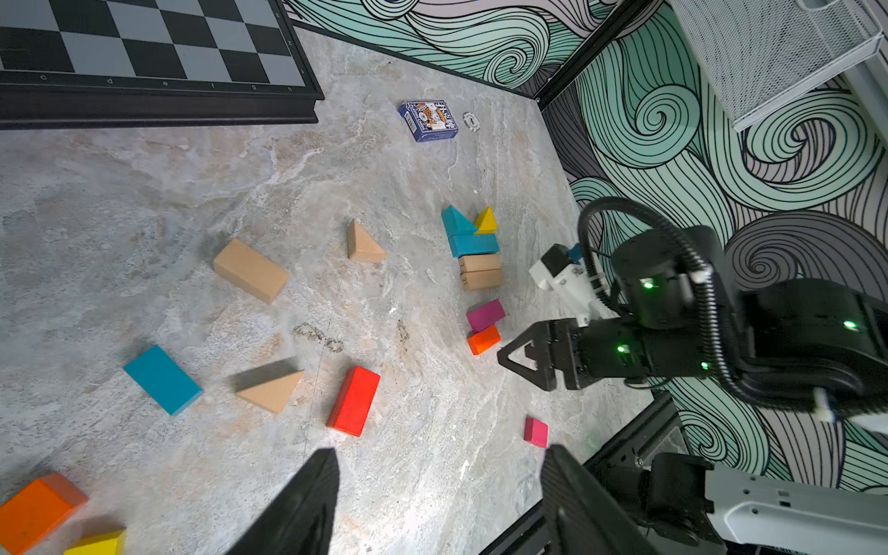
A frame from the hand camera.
To end up at the teal bar at (162,380), should the teal wedge at (457,221) be nudged left or right?
left

Is the loose tan bar at (250,270) at a distance of more than 100 millimetres from the gripper's fingertips, in a straight line? (Y/N)
Y

The loose tan bar at (250,270) is fixed. To meet it, should the teal wedge at (457,221) go farther from the camera or closer to the camera? Reply with one of those two words.
closer

